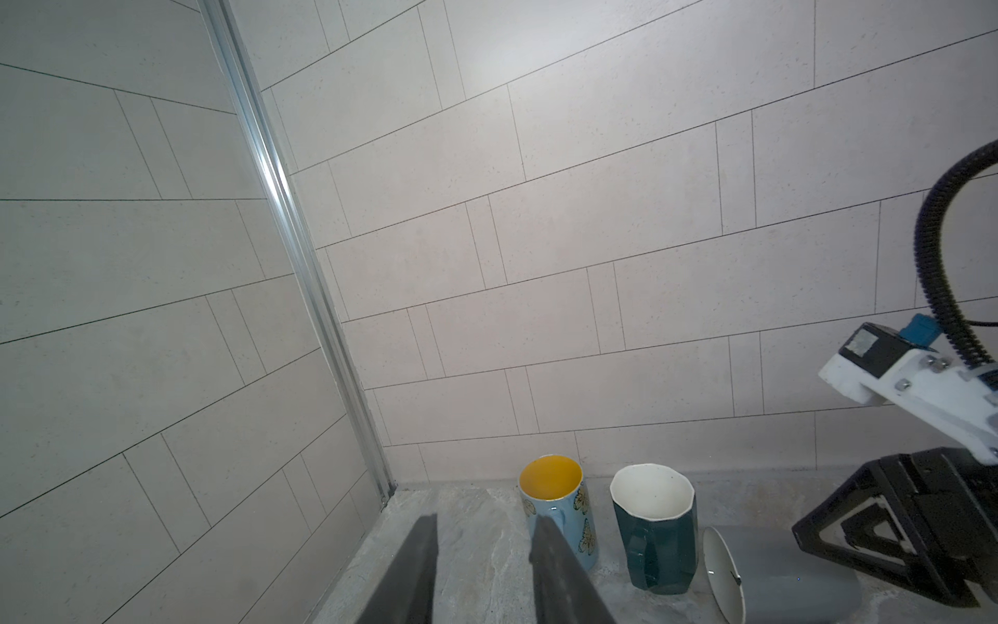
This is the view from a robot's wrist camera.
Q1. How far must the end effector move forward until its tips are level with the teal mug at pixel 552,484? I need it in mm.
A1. 274 mm

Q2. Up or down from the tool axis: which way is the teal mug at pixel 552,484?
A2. down

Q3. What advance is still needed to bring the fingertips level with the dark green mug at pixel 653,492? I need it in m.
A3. 0.224 m

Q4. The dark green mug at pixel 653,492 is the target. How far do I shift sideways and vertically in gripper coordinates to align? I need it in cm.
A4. right 20.6 cm, down 25.5 cm

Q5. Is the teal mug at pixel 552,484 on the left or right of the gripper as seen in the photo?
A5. right

